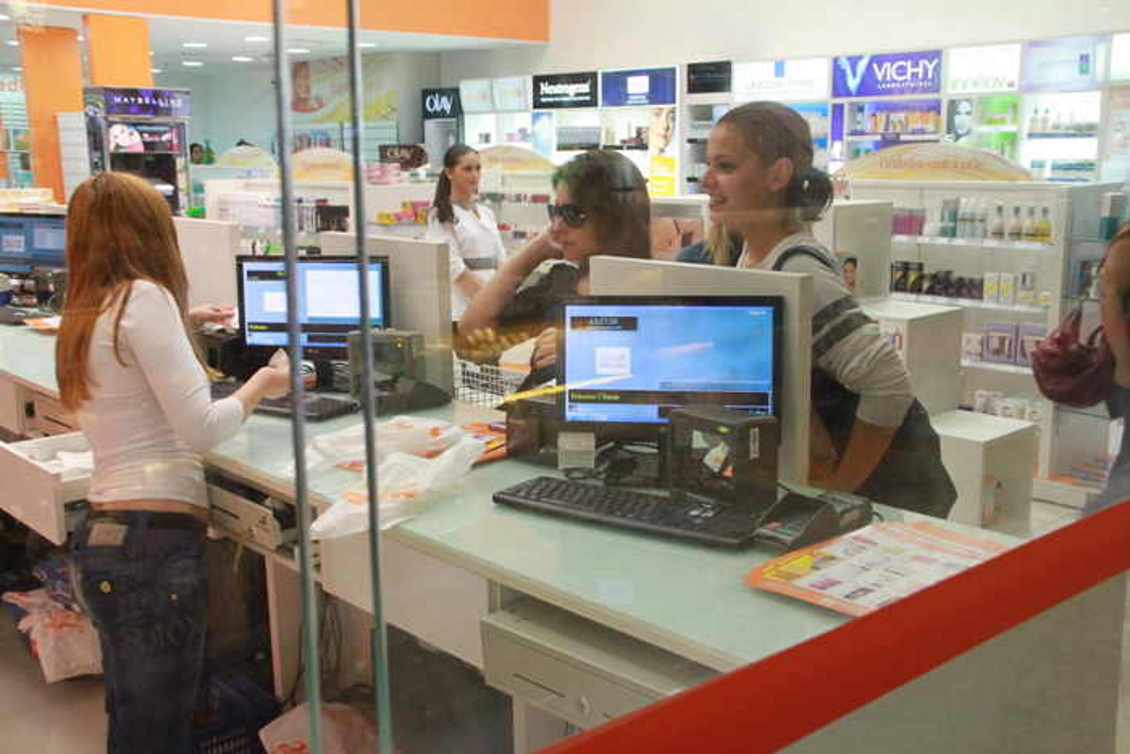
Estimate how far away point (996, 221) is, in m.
4.699
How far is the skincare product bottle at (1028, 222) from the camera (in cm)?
460.5
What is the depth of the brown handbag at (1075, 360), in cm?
328.9
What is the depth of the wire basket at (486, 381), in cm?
288.5
